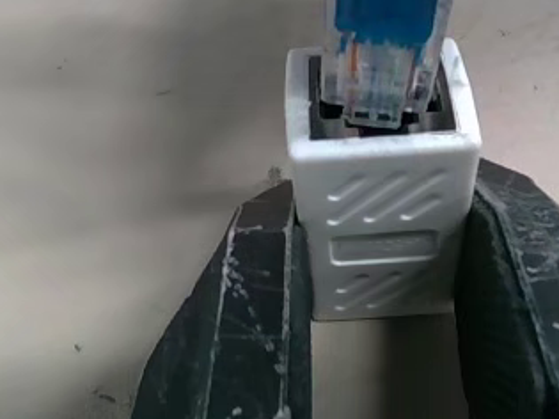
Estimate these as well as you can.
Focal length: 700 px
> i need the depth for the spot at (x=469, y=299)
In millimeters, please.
82mm
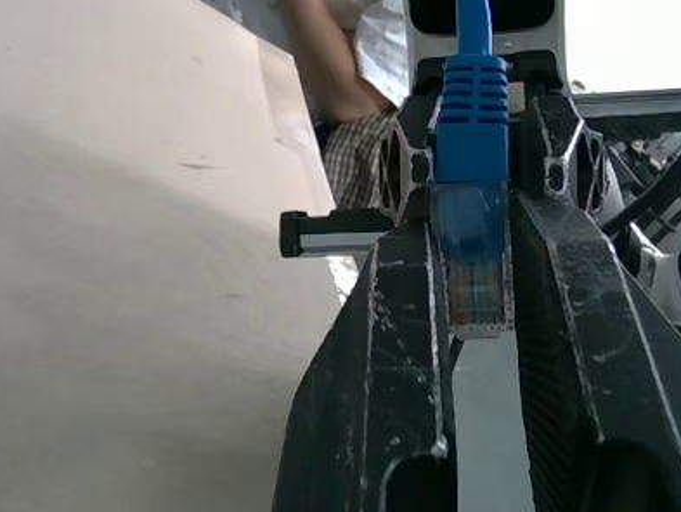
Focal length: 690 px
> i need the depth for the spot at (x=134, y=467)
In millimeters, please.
221mm
